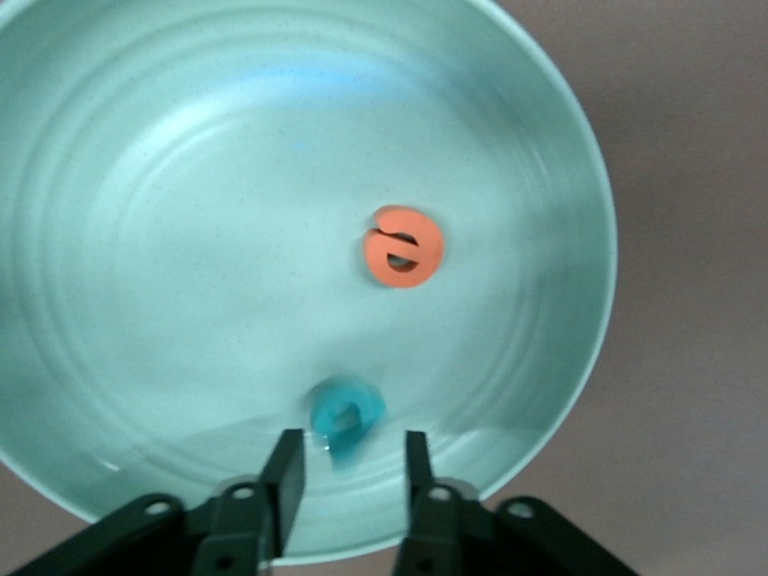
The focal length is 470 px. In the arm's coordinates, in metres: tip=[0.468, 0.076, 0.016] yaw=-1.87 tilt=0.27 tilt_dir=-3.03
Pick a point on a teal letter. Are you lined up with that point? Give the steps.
Teal letter: pixel (345, 419)
Spot straight below the gripper: (354, 443)
Gap right in the image ≈ -0.003 m
Gap up in the image ≈ 0.009 m
Image right, in the arm's axes = (cos(yaw), sin(yaw)) = (cos(-1.87), sin(-1.87)) = (-0.295, -0.956)
Image up, in the arm's axes = (-sin(yaw), cos(yaw)) = (0.956, -0.295)
Move = gap right · image right + gap up · image up = -0.003 · (-0.295, -0.956) + 0.009 · (0.956, -0.295) = (0.009, 0.000) m
Goal = tip + move = (0.468, 0.076) + (0.009, 0.000) = (0.477, 0.076) m
Length of the move = √(0.009² + 0.000²) = 0.009 m
Lined up (within 0.02 m)? 0.009 < 0.02, so yes
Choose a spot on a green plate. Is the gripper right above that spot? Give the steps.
Green plate: pixel (143, 179)
Spot straight below the gripper: (354, 443)
Gap right in the image ≈ -0.059 m
Gap up in the image ≈ 0.096 m
Image right, in the arm's axes = (cos(yaw), sin(yaw)) = (cos(-1.87), sin(-1.87)) = (-0.295, -0.956)
Image up, in the arm's axes = (-sin(yaw), cos(yaw)) = (0.956, -0.295)
Move = gap right · image right + gap up · image up = -0.059 · (-0.295, -0.956) + 0.096 · (0.956, -0.295) = (0.109, 0.028) m
Goal = tip + move = (0.468, 0.076) + (0.109, 0.028) = (0.577, 0.104) m
Length of the move = √(0.109² + 0.028²) = 0.113 m
Lined up (within 0.02 m)? 0.113 ≥ 0.02, so no
